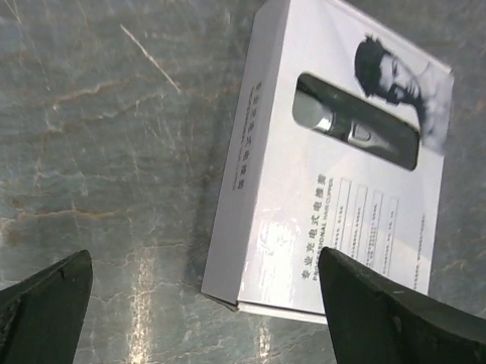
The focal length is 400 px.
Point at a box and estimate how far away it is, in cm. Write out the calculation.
Pixel: (335, 163)
Endpoints: (308, 321), (367, 16)
Apparent span = √((367 - 308)² + (321 - 16)²) = 311 px
True span ≈ 26.9 cm
Depth = focal length · true span / apparent span = 400 · 26.9 / 311 = 34.6 cm
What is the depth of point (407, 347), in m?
0.083
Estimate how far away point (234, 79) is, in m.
0.360
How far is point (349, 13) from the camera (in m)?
0.338
